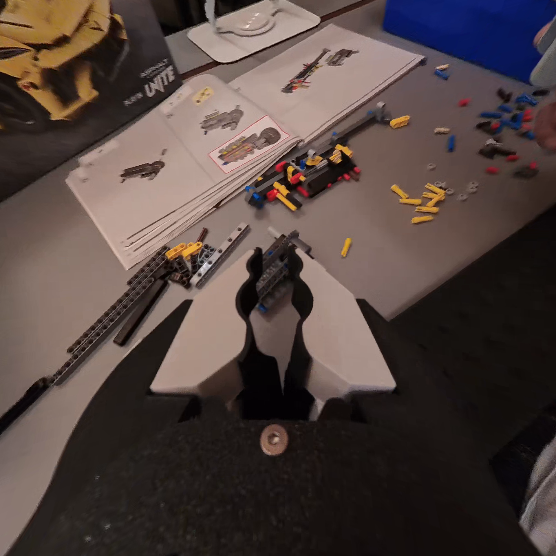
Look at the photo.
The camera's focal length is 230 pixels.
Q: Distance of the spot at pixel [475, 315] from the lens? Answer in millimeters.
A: It's about 181 mm away.
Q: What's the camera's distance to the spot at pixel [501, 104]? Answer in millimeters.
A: About 303 mm from the camera.
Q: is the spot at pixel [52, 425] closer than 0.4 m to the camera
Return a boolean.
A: True
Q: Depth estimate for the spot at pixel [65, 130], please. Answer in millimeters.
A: Close to 310 mm.
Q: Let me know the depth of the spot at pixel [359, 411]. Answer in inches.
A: About 2.4 in from the camera.
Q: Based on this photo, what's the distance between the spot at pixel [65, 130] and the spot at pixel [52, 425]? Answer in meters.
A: Just about 0.353 m.
